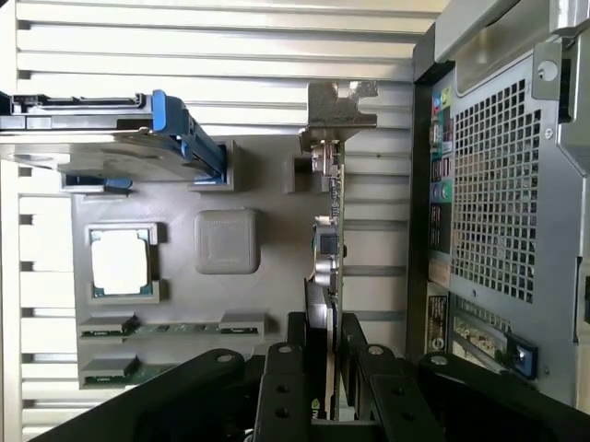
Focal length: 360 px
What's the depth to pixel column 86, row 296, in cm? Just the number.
29.3

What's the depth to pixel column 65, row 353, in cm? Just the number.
31.0

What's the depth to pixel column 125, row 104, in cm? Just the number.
13.6

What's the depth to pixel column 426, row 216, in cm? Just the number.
29.3

